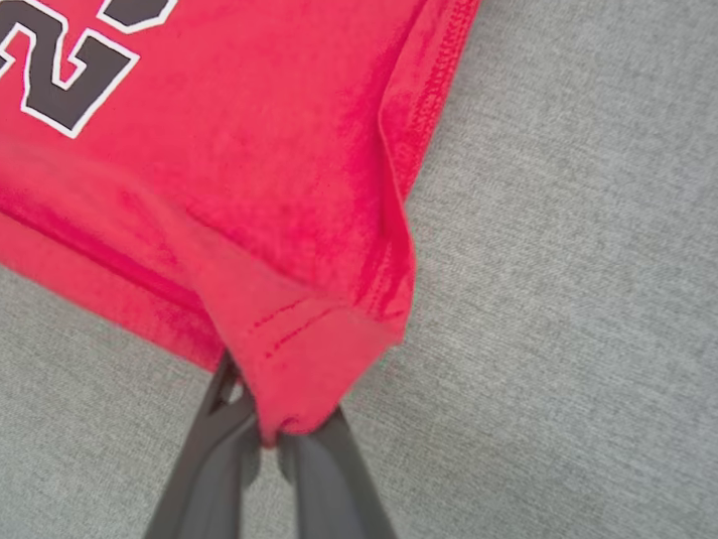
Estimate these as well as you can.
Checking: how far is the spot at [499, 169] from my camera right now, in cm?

The spot at [499, 169] sits about 18.3cm away.

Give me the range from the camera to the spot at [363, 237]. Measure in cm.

That's 16.9cm.

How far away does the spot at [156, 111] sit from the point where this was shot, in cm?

About 18.0cm from the camera.

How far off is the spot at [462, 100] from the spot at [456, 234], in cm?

~4.9cm

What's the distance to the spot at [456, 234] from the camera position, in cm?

About 17.8cm.

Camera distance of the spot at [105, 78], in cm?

Maybe 18.3cm.

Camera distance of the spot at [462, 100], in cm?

That's 18.8cm.

